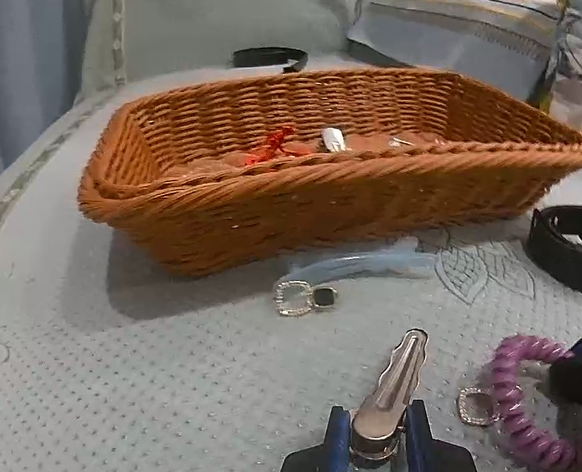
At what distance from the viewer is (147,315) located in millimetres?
181

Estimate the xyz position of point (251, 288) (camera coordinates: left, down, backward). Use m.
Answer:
(0.019, 0.024, -0.190)

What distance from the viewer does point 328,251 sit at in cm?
21.2

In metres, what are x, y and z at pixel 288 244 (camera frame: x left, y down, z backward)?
(0.001, 0.004, -0.203)

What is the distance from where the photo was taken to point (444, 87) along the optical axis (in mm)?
331

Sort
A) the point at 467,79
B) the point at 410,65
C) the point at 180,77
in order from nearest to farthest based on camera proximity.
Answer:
1. the point at 467,79
2. the point at 410,65
3. the point at 180,77

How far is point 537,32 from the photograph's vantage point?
444 mm

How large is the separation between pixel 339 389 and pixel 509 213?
173mm

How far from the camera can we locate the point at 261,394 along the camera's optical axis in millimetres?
140

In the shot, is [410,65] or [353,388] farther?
[410,65]

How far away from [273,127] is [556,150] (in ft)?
0.681

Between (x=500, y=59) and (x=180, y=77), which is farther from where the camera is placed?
(x=180, y=77)

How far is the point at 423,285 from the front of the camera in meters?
0.183

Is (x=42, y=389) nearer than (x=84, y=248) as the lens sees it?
Yes

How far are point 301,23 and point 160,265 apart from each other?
1036mm

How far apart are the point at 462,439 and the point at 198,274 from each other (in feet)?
0.466

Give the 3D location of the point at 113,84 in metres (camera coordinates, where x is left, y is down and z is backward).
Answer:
(0.498, -0.427, -0.969)

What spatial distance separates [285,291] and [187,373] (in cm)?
5.6

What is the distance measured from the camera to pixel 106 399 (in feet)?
0.468

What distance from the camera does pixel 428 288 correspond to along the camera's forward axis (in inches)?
7.16

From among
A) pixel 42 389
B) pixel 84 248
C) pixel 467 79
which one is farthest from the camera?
pixel 467 79

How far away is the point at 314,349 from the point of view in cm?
15.7

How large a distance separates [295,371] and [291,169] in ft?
0.251
